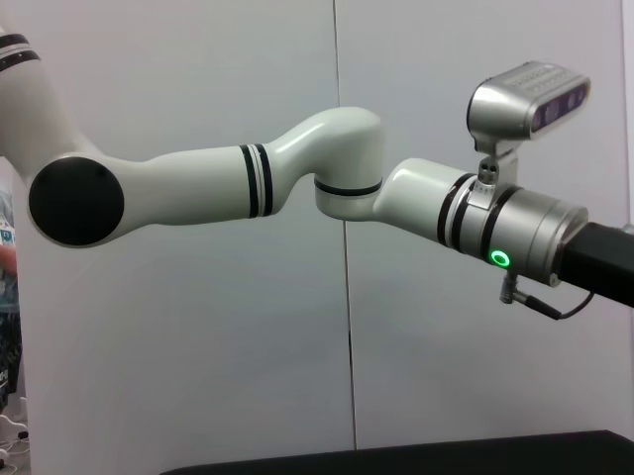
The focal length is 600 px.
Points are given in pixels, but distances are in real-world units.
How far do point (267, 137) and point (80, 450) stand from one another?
1.473 ft

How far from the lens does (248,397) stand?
0.76 metres

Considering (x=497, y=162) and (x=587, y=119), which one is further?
(x=587, y=119)

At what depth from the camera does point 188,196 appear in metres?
0.44

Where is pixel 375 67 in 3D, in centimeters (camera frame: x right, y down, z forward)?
(6.6, -22.0, 76.9)

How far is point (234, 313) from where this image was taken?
756 millimetres

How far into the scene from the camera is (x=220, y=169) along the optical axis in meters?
0.45

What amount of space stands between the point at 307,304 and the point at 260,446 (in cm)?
18.9

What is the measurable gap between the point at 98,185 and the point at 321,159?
0.562 ft

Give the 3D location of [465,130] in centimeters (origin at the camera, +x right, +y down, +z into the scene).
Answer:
(18.3, -14.2, 77.9)

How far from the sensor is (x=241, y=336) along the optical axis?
29.81 inches

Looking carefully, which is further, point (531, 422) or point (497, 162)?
point (531, 422)

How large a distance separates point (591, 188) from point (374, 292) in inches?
12.68

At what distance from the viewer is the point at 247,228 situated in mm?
753

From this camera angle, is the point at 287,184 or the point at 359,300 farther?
the point at 359,300

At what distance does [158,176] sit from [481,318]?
0.50 meters

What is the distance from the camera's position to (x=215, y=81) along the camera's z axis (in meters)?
0.75

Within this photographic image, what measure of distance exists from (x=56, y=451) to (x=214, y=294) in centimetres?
26.7

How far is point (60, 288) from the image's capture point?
736 mm

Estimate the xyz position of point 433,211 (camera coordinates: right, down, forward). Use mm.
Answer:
(89, -23, 486)

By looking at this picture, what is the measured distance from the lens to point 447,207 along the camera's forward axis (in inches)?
18.88
